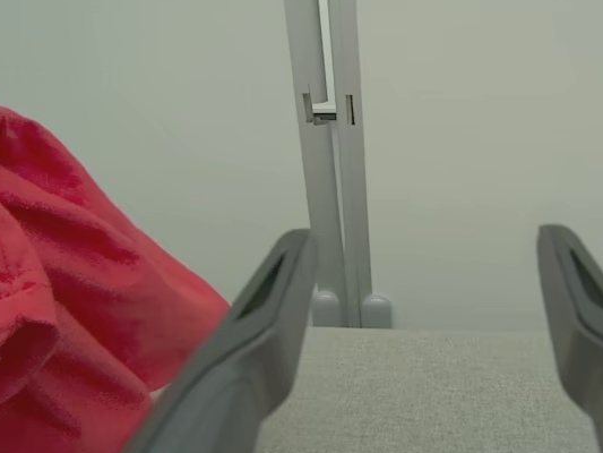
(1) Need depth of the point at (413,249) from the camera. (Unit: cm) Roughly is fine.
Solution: 70 centimetres
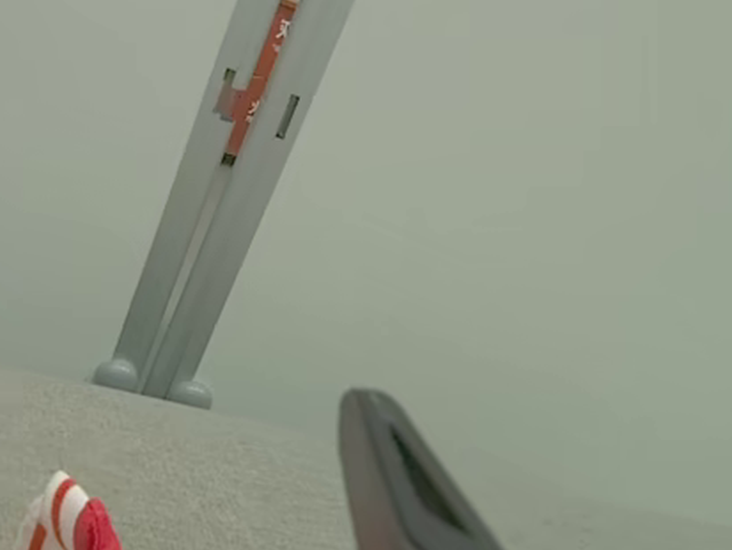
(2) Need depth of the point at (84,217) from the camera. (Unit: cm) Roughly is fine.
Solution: 68 centimetres
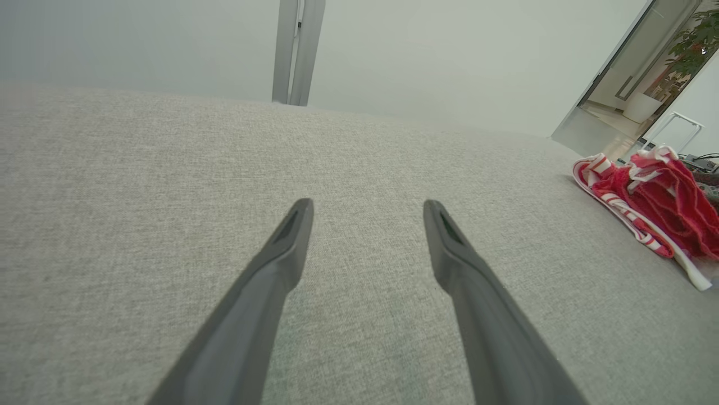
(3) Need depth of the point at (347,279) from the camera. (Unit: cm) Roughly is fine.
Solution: 14 centimetres
